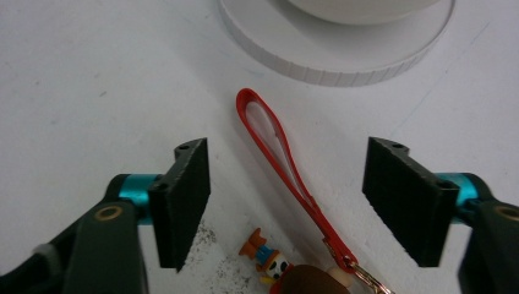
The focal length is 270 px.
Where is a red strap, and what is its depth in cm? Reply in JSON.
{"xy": [344, 259], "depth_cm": 12.4}
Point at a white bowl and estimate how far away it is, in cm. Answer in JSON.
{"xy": [370, 15], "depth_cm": 13.6}
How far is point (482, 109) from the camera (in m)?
0.167
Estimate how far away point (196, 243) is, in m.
0.139
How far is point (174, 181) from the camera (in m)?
0.070
